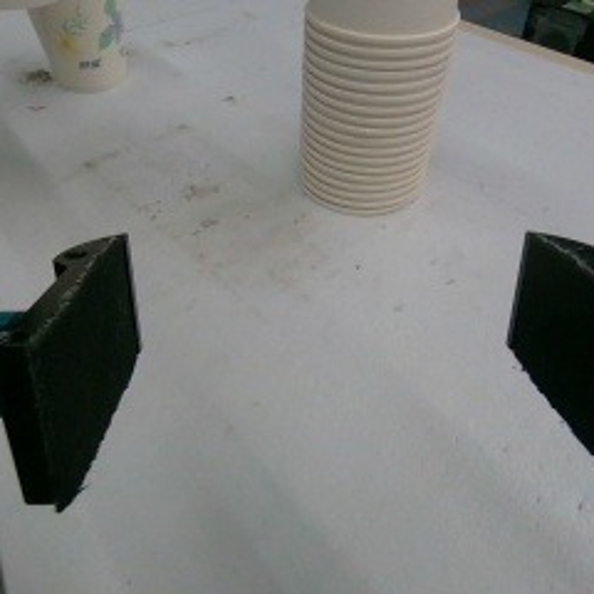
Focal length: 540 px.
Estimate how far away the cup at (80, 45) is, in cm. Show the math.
Physical size ≈ 5.5 cm
Edge pixels: (43, 48), (122, 42)
Size in pixels = √((122 − 43)² + (48 − 42)²) = 79 px
Distance = focal length × physical size ÷ size in pixels = 540 × 5.5 ÷ 79 = 37.6 cm
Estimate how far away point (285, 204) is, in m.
0.300
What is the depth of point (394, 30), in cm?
22.8
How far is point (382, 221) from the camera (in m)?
0.289
